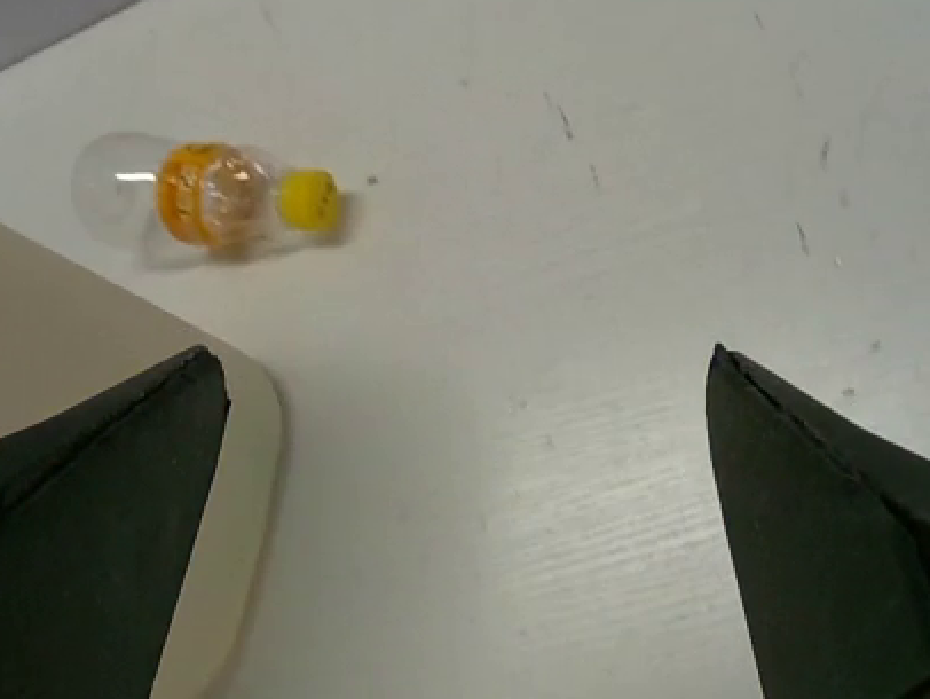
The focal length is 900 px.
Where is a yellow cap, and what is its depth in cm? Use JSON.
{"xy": [310, 202], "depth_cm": 45.6}
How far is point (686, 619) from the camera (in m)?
0.35
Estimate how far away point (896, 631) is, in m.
0.08
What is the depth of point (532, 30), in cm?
48.3
